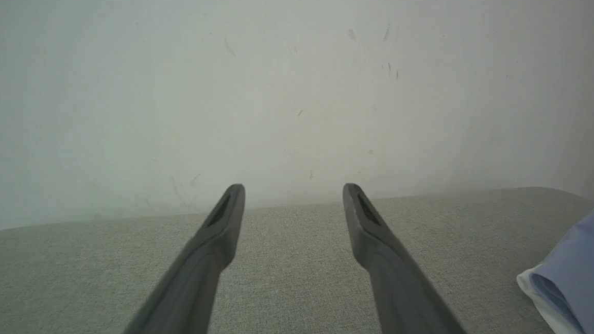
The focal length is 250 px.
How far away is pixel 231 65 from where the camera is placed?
40.6 cm

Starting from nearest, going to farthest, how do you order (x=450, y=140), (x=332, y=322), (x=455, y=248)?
(x=332, y=322) → (x=455, y=248) → (x=450, y=140)

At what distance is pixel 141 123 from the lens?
0.42 metres

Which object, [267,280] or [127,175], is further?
[127,175]

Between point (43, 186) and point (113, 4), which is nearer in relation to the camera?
point (113, 4)

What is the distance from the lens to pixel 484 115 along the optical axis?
529 mm

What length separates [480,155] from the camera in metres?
0.57

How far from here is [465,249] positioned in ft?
0.95

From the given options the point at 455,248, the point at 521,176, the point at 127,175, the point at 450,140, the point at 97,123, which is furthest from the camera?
the point at 521,176

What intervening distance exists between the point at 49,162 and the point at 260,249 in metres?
0.42

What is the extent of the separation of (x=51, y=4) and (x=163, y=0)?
155 millimetres

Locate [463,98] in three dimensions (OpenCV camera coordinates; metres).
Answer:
(0.344, -0.141, 0.504)

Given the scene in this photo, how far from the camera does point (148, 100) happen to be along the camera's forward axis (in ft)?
1.35

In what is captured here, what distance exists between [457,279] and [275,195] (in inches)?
13.82

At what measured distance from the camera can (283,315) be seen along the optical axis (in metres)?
0.22

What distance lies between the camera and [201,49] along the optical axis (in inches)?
15.33

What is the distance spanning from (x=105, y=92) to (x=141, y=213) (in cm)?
23.3

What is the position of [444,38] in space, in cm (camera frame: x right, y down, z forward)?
(27.2, -23.6, 44.3)

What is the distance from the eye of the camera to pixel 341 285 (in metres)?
0.25

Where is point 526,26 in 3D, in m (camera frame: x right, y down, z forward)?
(0.451, -0.276, 0.455)

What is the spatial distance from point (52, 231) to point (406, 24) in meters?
0.63

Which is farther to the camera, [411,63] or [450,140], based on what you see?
[450,140]

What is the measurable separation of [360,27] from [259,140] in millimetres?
264
